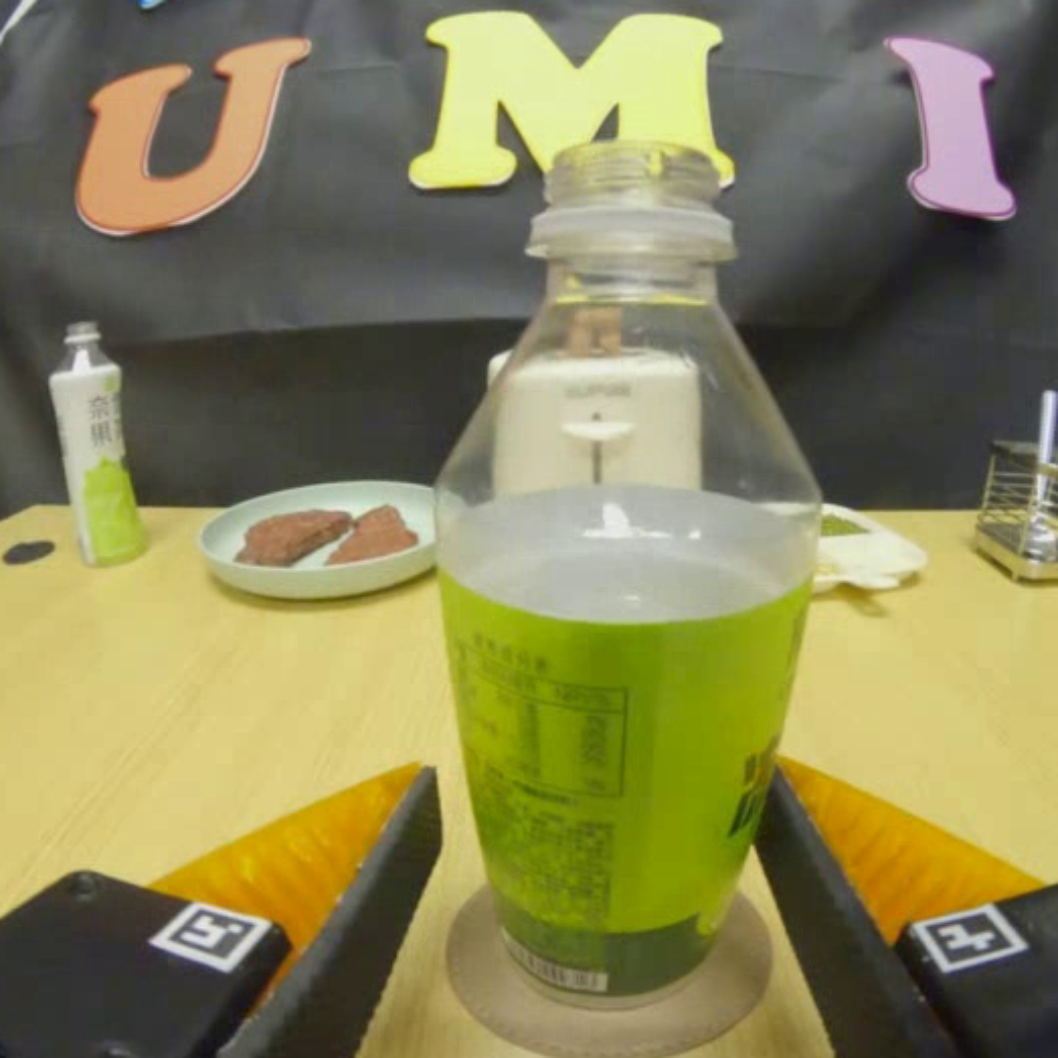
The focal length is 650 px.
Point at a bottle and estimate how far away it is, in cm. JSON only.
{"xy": [630, 498], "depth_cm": 9.0}
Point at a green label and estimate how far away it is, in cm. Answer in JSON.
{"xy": [620, 715], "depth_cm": 9.1}
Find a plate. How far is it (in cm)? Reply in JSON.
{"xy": [306, 583], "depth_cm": 35.8}
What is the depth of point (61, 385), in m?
0.339
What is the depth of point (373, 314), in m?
0.570
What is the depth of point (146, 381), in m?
0.564
